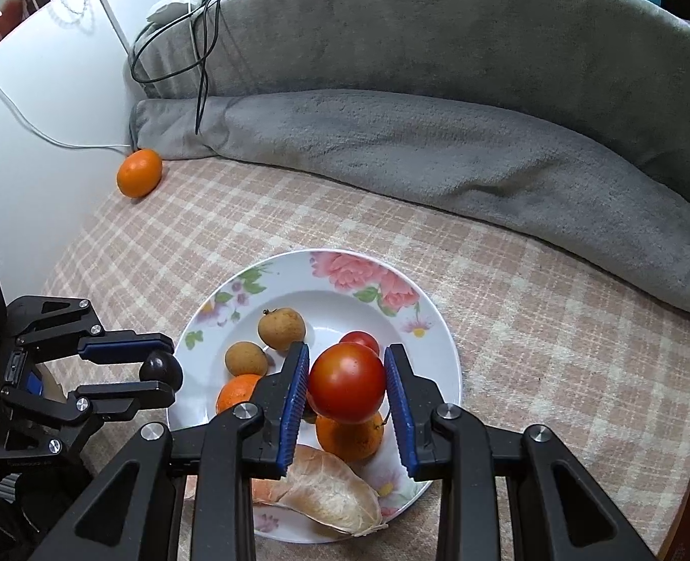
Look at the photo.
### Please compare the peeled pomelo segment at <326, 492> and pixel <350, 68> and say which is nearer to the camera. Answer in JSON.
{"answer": "peeled pomelo segment at <326, 492>"}

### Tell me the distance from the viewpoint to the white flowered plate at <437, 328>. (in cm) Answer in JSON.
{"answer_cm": 16.0}

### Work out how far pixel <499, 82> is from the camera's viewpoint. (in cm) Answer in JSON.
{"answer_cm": 17.2}

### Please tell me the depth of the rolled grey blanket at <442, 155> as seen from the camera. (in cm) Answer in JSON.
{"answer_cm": 21.9}

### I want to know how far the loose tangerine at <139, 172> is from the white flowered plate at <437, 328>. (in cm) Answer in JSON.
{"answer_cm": 41.3}

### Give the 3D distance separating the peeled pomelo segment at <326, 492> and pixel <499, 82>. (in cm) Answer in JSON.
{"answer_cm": 27.3}

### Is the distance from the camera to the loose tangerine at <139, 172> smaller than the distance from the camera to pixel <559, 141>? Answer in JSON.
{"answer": false}

